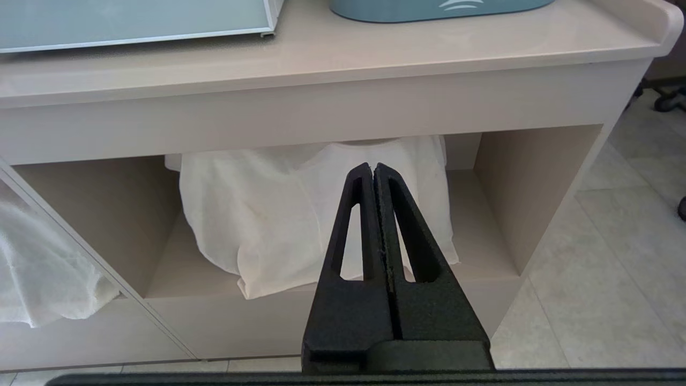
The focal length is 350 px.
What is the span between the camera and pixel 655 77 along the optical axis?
1.737m

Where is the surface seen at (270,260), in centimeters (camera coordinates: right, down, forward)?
(-15.6, 14.6, 73.6)

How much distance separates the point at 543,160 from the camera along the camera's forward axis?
614 mm

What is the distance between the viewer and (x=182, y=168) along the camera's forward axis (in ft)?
2.045

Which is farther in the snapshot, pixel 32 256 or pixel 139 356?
pixel 139 356

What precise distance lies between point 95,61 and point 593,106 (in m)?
0.634

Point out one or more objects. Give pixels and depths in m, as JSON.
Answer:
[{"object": "cloth", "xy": [316, 214], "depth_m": 0.681}, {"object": "counter", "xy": [322, 59], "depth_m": 0.405}]

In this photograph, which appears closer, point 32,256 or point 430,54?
point 430,54

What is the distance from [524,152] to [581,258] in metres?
0.765

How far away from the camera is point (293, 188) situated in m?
0.653

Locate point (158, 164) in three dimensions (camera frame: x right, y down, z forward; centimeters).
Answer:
(-46.0, -6.7, 85.9)

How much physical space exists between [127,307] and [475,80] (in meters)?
0.844

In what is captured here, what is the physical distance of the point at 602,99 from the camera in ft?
1.409

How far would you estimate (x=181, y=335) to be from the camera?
2.948 feet

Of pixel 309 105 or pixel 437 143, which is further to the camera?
pixel 437 143

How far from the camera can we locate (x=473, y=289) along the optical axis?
0.765 metres

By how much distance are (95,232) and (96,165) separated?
0.408 feet

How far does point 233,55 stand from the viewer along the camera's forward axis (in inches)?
16.87
